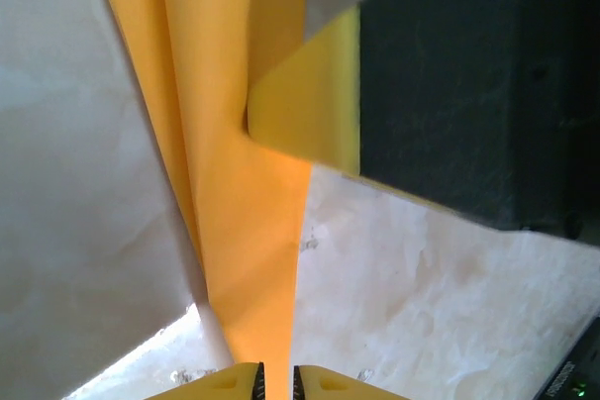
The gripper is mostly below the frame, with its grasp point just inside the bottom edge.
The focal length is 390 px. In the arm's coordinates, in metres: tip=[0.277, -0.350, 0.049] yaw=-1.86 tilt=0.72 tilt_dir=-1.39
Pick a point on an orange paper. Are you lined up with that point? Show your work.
Orange paper: at (198, 51)
Where the gripper would land, going straight down: (213, 338)
Error right in the image ≈ -0.006 m
Error up in the image ≈ 0.081 m
Image right, in the arm's axes = (cos(yaw), sin(yaw)) = (cos(-1.86), sin(-1.86)) = (-0.285, -0.958)
Image up, in the arm's axes = (-sin(yaw), cos(yaw)) = (0.958, -0.285)
Move = error right × image right + error up × image up = -0.006 × (-0.285, -0.958) + 0.081 × (0.958, -0.285) = (0.079, -0.017) m
Goal = tip + move = (0.277, -0.350) + (0.079, -0.017) = (0.356, -0.367) m
Distance to move = √(0.079² + (-0.017)²) = 0.081 m
Lined up (within 0.02 m)? 0.081 ≥ 0.02, so no
